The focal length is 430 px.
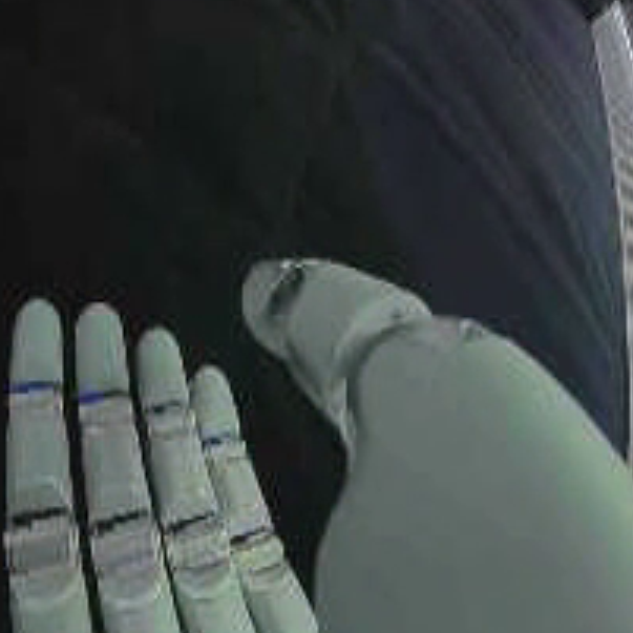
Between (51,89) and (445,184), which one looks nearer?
(51,89)

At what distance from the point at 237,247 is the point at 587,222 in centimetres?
132.1

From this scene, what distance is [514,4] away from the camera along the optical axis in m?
1.487

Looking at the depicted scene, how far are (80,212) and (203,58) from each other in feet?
1.092

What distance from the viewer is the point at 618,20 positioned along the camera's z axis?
2014mm

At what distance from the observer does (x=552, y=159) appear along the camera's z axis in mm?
1336

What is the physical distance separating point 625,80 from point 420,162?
1.795 meters

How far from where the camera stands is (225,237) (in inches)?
27.53

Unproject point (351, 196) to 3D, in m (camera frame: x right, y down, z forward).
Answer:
(0.067, -0.192, 0.849)

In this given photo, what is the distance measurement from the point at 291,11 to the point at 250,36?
0.132 m

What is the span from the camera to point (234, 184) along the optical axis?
730 mm

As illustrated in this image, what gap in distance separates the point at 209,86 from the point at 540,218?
0.979 m

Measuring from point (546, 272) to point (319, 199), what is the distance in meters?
0.756

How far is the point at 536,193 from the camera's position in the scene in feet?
4.017

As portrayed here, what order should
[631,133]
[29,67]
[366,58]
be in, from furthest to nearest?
[631,133] → [366,58] → [29,67]

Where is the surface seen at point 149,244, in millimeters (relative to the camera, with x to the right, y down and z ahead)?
(-254, -96, 634)

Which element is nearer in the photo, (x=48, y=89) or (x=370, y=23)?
(x=48, y=89)

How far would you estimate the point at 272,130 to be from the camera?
0.790 m

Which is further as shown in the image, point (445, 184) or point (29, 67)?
point (445, 184)

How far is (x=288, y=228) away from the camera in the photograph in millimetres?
763

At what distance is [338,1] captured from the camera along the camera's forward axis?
37.75 inches

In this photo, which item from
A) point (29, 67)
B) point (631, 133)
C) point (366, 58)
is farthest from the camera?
point (631, 133)

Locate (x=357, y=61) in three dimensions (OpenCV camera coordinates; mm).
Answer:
(87, -474, 941)
